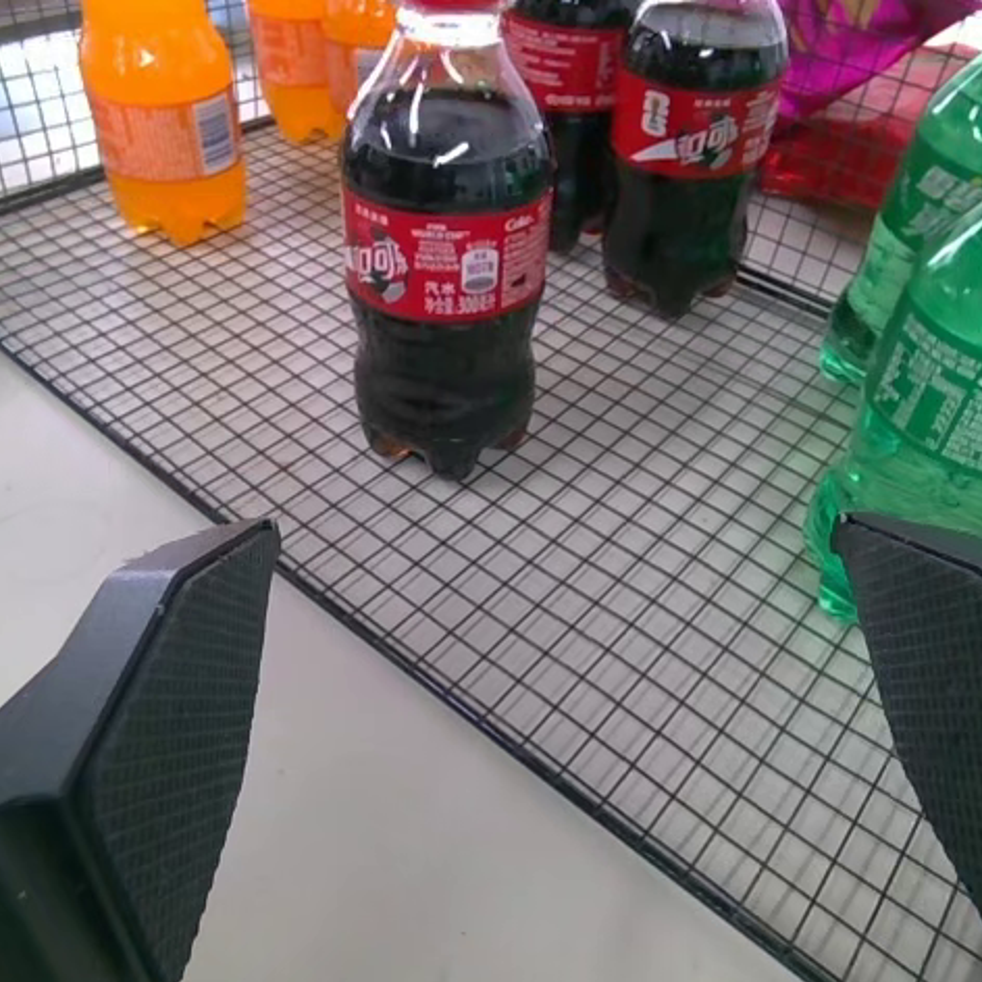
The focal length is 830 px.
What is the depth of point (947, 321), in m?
0.19
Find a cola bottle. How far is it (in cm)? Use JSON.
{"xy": [706, 61], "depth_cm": 28.8}
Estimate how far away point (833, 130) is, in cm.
43.2
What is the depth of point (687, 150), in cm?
30.9
